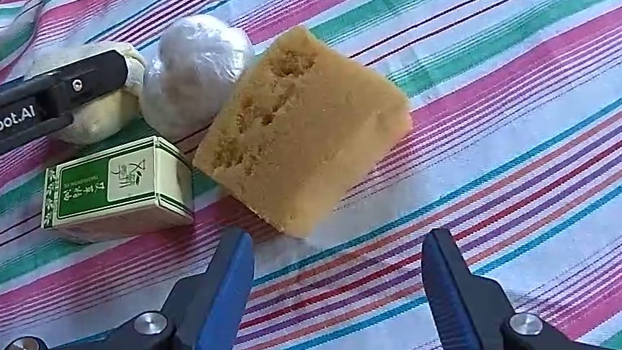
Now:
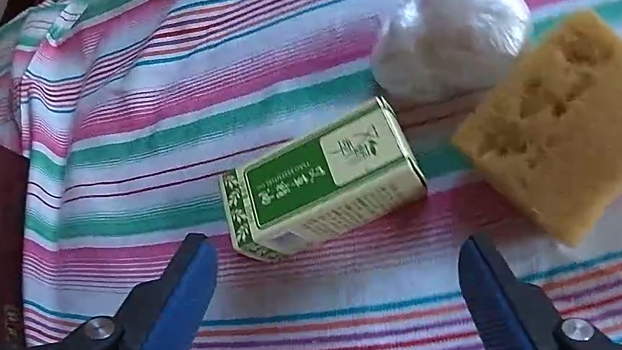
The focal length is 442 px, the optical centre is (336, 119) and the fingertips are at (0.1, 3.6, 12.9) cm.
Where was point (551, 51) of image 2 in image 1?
[262, 71]
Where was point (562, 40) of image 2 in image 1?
[271, 60]
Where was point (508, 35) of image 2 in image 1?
[226, 66]
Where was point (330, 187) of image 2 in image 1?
[105, 202]
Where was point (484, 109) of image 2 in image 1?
[213, 132]
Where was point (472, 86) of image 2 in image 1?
[212, 113]
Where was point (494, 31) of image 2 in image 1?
[213, 65]
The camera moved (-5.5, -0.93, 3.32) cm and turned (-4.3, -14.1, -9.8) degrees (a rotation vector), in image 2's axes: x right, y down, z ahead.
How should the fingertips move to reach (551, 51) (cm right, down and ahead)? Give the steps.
In image 1: (262, 71)
Lens distortion: too large to triangulate
Depth by eye ≈ 13.6 cm
Right of the camera ≈ 7.3 cm
Down from the camera ≈ -2.3 cm
From the fingertips = (right, down, depth) − fingertips = (7.3, -2.3, 13.6) − (0.1, 3.6, 12.9) = (7.2, -5.9, 0.7) cm
Would the fingertips close on that exact spot? no
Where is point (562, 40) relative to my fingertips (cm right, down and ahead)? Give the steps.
In image 1: (271, 60)
Lens distortion: too large to triangulate
Depth by eye ≈ 13.5 cm
Right of the camera ≈ 7.7 cm
Down from the camera ≈ -2.7 cm
From the fingertips = (right, down, depth) − fingertips = (7.7, -2.7, 13.5) − (0.1, 3.6, 12.9) = (7.6, -6.3, 0.6) cm
Would the fingertips close on that exact spot? no
